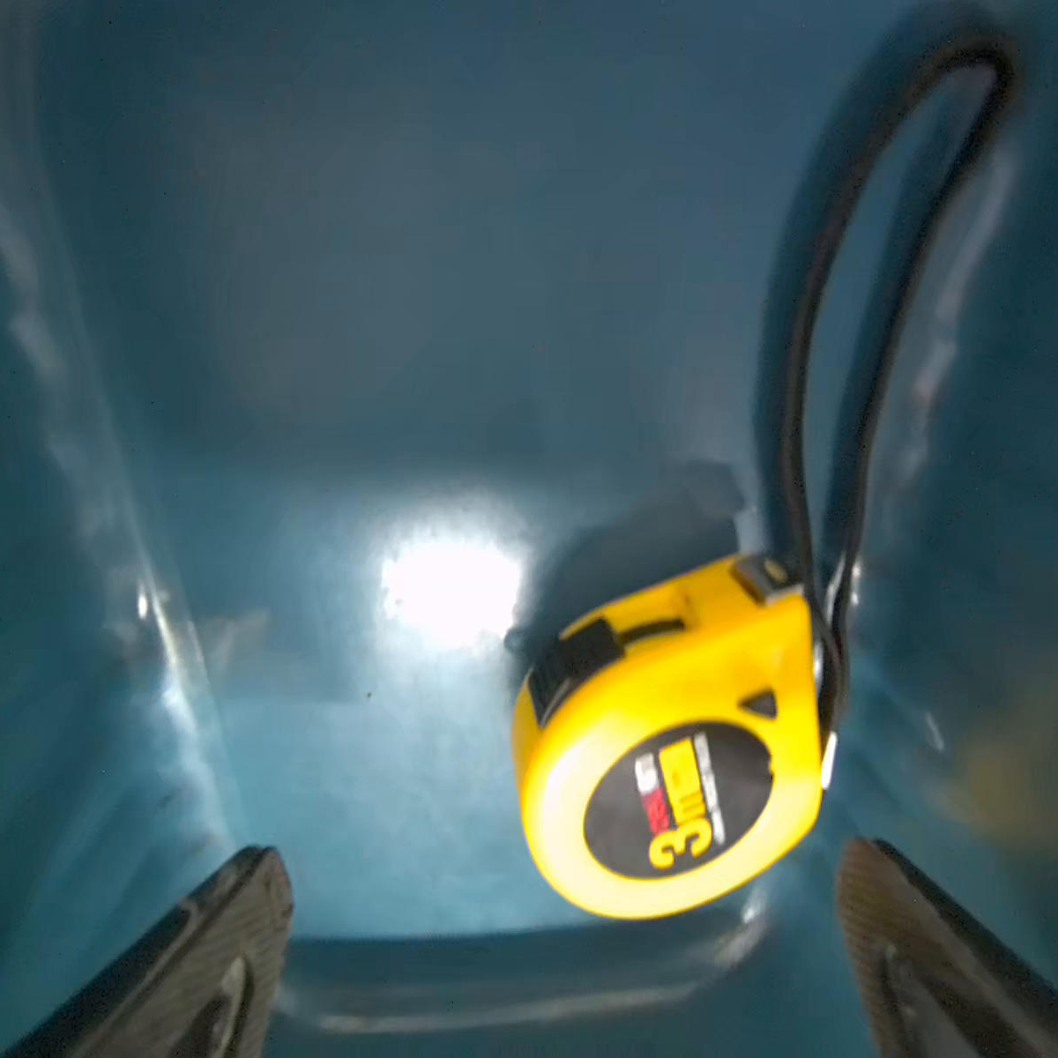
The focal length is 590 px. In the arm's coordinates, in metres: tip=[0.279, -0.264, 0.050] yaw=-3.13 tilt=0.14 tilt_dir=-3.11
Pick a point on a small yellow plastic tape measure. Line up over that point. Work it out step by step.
Small yellow plastic tape measure: pixel (669, 760)
Where the gripper would land: (530, 827)
Gap right in the image ≈ 0.023 m
Gap up in the image ≈ 0.013 m
Image right, in the arm's axes = (cos(yaw), sin(yaw)) = (cos(-3.13), sin(-3.13)) = (-1.000, -0.012)
Image up, in the arm's axes = (-sin(yaw), cos(yaw)) = (0.012, -1.000)
Move = gap right × image right + gap up × image up = 0.023 × (-1.000, -0.012) + 0.013 × (0.012, -1.000) = (-0.023, -0.013) m
Target = tip + move = (0.279, -0.264) + (-0.023, -0.013) = (0.256, -0.277) m
Length of the move = √((-0.023)² + (-0.013)²) = 0.026 m
Lined up before moving (within 0.02 m)? 0.026 ≥ 0.02, so no
